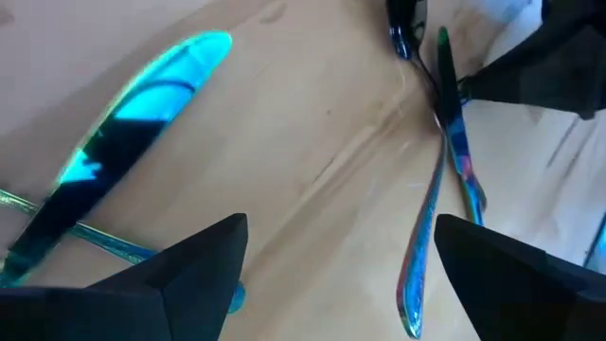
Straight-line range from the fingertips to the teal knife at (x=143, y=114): 89 mm.
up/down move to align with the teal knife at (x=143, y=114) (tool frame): Up: 36 mm.
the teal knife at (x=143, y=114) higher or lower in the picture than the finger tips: Higher.
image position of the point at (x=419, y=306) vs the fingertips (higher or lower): Lower.
